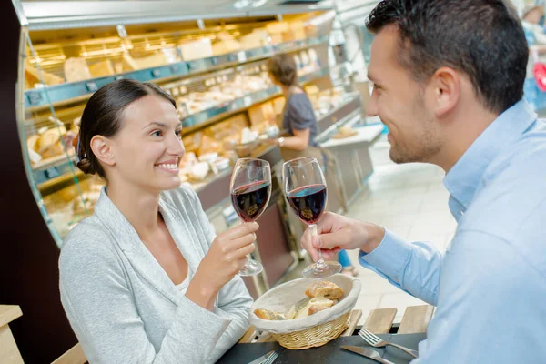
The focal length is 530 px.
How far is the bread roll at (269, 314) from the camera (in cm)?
139.0
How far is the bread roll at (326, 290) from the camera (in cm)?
141.7
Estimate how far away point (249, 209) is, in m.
1.439
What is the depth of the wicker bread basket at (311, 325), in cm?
129.6
